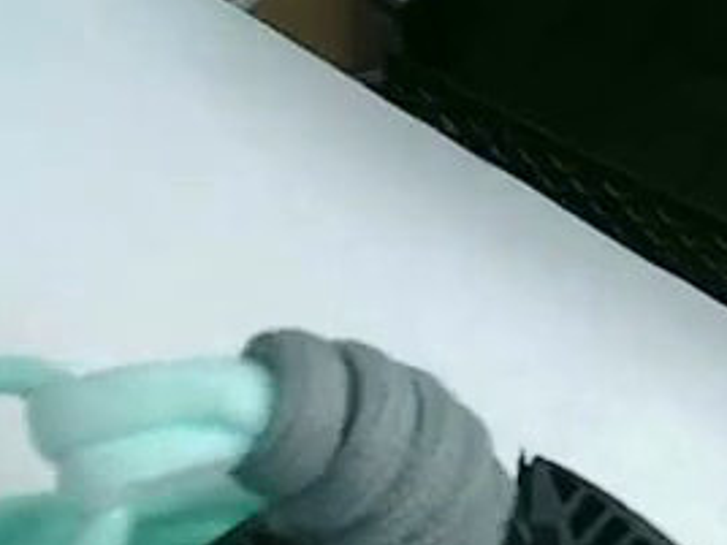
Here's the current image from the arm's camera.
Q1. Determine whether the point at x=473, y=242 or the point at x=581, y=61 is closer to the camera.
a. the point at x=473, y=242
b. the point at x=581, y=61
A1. a

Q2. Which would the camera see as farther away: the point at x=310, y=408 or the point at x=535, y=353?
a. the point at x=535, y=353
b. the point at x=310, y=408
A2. a

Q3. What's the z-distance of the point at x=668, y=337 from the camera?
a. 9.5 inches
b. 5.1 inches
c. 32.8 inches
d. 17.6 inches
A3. d

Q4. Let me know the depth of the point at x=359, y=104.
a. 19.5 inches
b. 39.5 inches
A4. a

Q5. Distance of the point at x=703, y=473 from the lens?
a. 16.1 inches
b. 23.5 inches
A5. a

